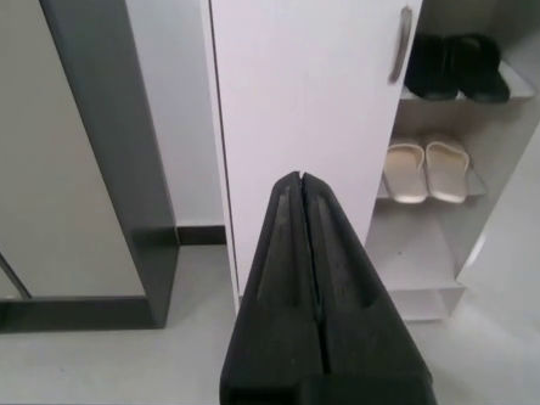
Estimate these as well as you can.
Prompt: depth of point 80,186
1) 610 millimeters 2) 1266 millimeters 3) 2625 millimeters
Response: 1) 610 millimeters

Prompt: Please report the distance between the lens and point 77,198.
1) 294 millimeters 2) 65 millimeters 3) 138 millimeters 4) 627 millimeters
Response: 4) 627 millimeters

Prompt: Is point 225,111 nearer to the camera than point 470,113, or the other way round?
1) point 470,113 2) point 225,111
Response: 2) point 225,111

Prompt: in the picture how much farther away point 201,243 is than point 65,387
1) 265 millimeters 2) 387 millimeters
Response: 1) 265 millimeters

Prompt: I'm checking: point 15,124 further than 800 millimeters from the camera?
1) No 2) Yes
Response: 1) No

